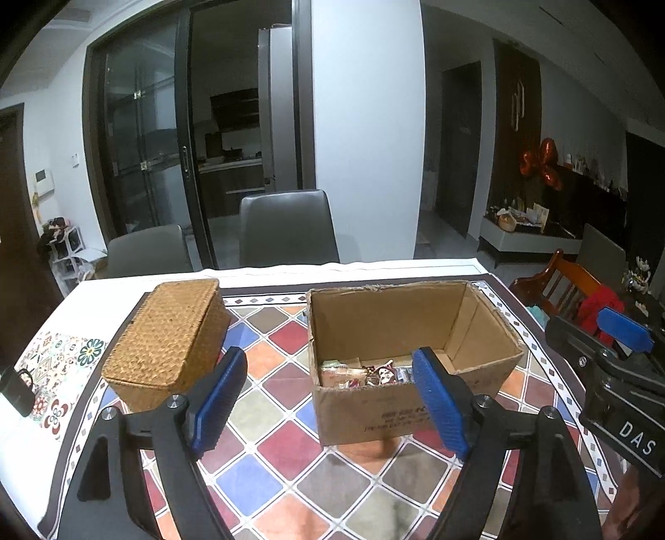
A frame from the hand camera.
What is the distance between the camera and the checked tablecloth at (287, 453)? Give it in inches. 10.8 in.
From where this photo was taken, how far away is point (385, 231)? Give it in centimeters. 145.7 cm.
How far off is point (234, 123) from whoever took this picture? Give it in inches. 111.1 in.
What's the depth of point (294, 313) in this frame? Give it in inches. 20.4 in.
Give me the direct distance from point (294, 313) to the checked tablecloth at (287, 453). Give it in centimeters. 29.2 cm.
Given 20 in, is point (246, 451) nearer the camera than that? Yes.
